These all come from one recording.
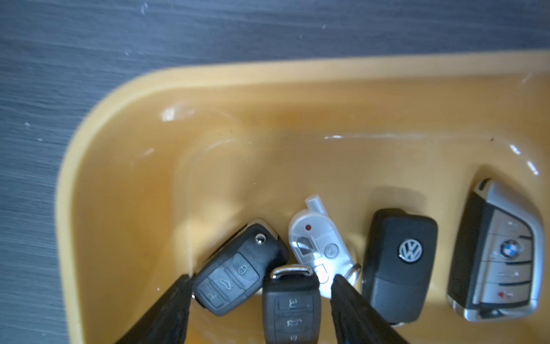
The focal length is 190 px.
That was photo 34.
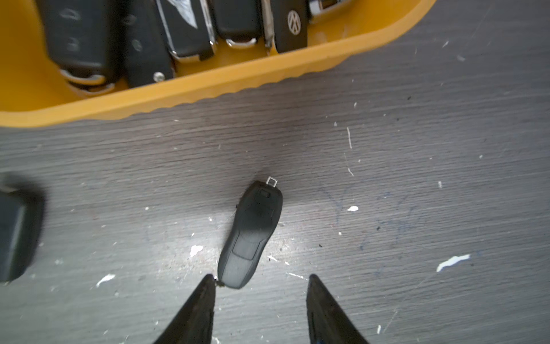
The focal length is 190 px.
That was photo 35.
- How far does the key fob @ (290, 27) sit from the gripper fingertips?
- 0.136 meters
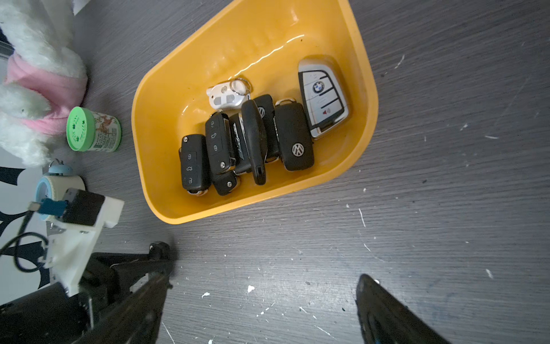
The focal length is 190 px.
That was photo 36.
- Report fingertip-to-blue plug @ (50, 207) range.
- 0.223 meters
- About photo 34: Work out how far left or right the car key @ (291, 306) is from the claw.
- 0.012 meters to the right
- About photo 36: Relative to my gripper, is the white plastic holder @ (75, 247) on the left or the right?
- left
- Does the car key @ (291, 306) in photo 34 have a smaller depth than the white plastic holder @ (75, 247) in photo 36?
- yes
